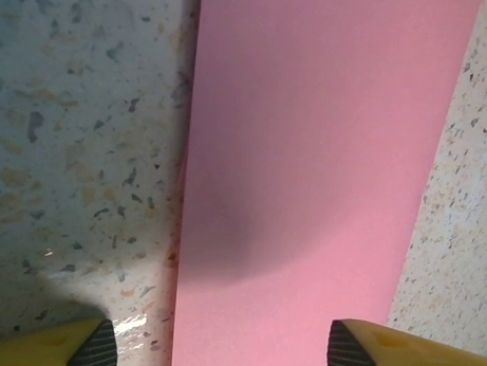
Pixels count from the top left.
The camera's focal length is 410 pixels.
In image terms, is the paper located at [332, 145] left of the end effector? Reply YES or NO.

NO.

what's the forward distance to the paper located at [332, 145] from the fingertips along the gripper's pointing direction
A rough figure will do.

4 cm.

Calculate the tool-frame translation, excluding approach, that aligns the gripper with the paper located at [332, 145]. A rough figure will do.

3 cm right, 3 cm up.

